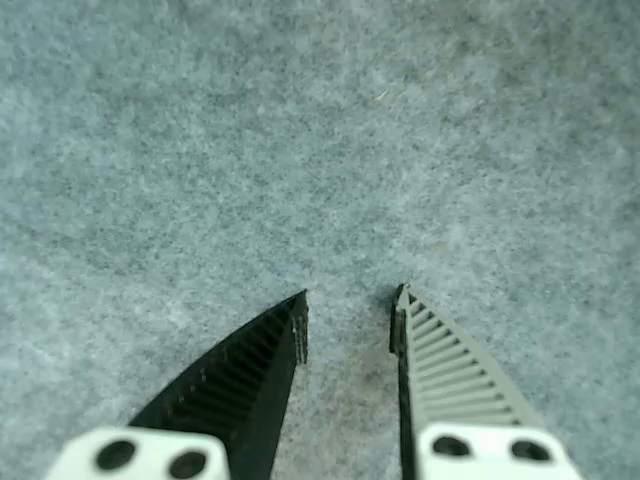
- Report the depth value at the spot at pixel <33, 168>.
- Around 11.6 centimeters
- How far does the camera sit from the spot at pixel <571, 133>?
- Around 12.4 centimeters
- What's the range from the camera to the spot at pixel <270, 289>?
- Around 12.4 centimeters
